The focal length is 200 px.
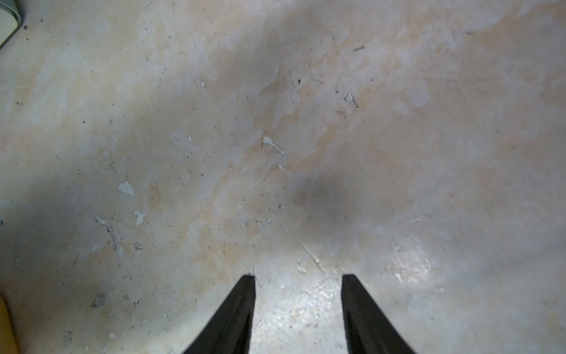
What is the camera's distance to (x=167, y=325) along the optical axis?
16.6 cm

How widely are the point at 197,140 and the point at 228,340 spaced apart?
14.0 centimetres

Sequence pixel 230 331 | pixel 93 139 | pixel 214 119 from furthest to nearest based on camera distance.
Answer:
pixel 93 139 > pixel 214 119 > pixel 230 331

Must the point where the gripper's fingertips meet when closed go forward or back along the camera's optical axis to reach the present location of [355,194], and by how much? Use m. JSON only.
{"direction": "forward", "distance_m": 0.040}

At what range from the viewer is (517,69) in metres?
0.117

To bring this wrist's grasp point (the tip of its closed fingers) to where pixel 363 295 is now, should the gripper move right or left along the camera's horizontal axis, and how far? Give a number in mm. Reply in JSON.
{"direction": "right", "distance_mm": 29}

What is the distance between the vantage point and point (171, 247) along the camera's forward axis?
0.168m

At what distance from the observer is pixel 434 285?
122 millimetres

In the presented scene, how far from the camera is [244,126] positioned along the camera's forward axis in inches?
6.14

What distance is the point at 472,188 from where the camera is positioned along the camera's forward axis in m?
0.119

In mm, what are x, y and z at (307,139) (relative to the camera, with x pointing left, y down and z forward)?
(-14, -23, 144)

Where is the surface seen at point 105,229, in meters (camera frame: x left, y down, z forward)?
(0.171, 0.049, 0.186)

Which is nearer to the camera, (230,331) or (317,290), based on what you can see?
(230,331)

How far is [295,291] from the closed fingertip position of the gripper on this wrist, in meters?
0.055

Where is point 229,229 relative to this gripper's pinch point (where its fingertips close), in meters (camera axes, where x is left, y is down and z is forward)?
(0.047, -0.010, 0.061)

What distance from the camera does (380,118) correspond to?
0.133m

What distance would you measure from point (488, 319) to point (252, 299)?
0.137 m

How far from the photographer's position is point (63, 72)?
206 mm

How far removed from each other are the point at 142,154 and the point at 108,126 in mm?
50

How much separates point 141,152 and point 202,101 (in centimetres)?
7.3

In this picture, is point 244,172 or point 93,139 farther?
point 93,139

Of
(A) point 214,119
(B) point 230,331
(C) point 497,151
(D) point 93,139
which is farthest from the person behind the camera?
(D) point 93,139

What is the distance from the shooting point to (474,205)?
0.119m

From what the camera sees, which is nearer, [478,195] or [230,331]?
[230,331]

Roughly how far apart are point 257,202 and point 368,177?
0.265ft

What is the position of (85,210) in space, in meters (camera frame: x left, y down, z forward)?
(0.197, 0.033, 0.192)

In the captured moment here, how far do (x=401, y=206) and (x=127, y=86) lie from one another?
9.87 inches
